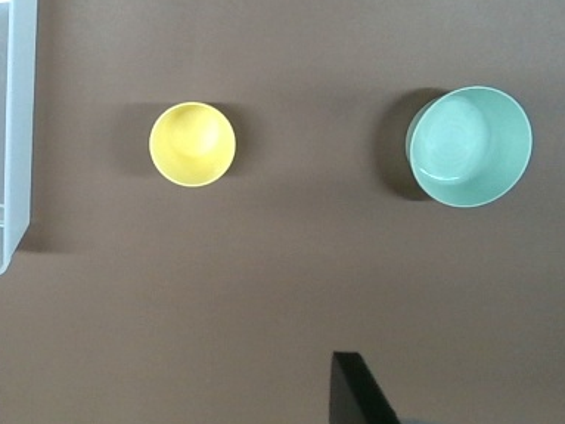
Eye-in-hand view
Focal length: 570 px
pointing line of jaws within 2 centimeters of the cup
nope
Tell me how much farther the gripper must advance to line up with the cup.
43.5 centimeters
